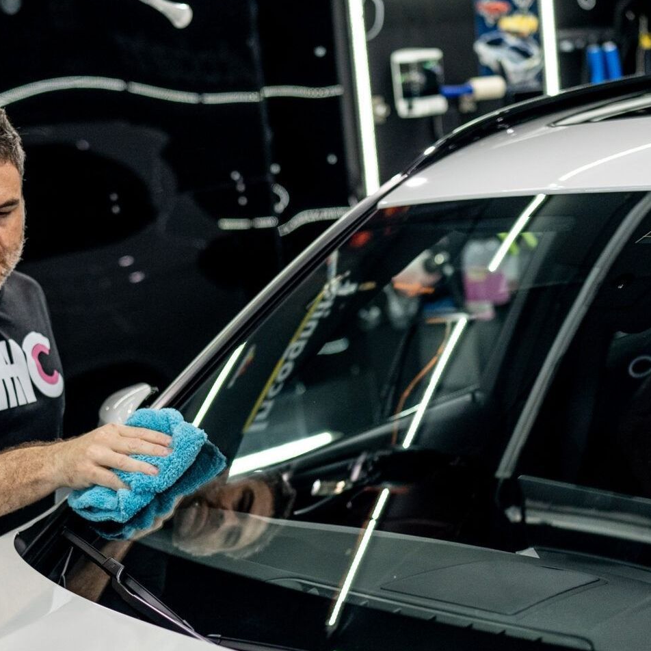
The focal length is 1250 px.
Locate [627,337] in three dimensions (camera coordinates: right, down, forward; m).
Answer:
(0.51, 0.02, 2.17)

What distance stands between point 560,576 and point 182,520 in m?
0.55

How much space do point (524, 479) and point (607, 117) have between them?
2.02 ft

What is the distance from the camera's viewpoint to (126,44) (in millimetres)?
4146

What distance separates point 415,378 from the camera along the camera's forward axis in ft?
9.02

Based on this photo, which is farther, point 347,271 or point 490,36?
point 490,36

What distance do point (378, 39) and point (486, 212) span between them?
10.9 ft

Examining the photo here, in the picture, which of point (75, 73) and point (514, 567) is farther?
point (75, 73)

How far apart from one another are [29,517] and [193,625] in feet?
2.87

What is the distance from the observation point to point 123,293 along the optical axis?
4.19 meters

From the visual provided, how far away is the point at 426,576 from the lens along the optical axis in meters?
1.65

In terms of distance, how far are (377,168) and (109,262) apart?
4.71 feet

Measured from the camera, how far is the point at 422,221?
208 centimetres

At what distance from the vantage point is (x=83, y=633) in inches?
60.9

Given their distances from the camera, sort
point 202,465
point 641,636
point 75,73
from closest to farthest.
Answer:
point 641,636 < point 202,465 < point 75,73

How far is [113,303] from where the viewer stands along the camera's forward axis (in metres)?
4.17

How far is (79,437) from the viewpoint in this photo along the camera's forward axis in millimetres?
1760

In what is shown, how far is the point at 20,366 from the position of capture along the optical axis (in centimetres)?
223

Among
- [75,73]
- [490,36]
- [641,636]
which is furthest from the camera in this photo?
[490,36]

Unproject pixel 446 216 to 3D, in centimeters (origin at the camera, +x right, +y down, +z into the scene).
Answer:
(20, -18, 205)

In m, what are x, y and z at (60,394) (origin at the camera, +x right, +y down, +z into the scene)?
(-0.50, 0.13, 2.32)

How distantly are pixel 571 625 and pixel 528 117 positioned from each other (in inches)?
39.2

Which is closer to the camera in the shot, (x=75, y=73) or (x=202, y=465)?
(x=202, y=465)
